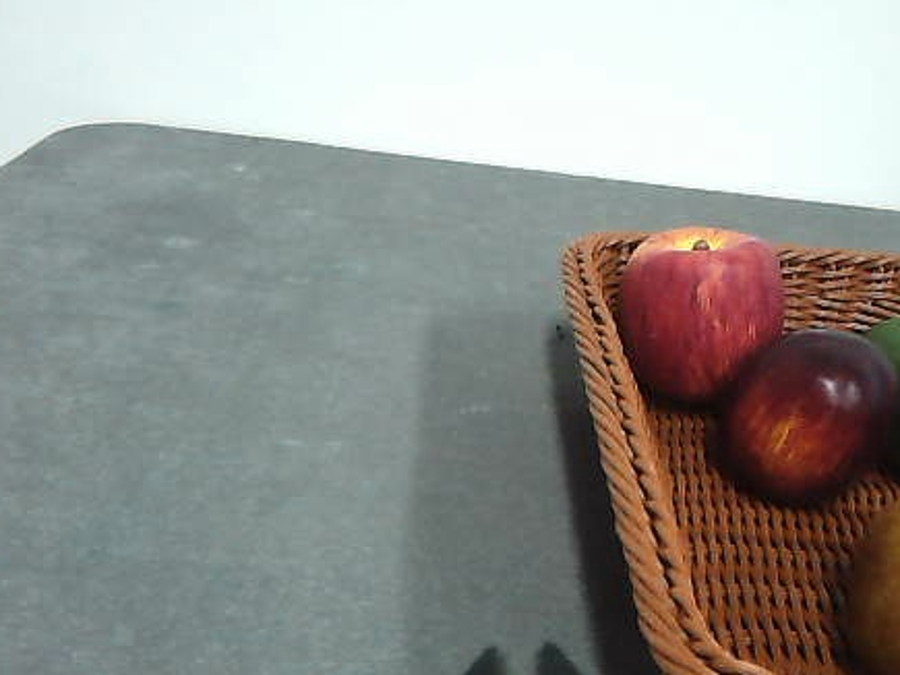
Query: Suppose the image is cut in two down the middle and only the right piece is saved. Is the red apple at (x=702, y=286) in the saved piece?
Result: Yes.
Query: Pushing the red apple rightward: does that bring it nearer the image centre?
Result: No.
Query: Treated as a south-up map, would the red apple lie to the south of the dark red round fruit at (x=807, y=406)?
Result: Yes.
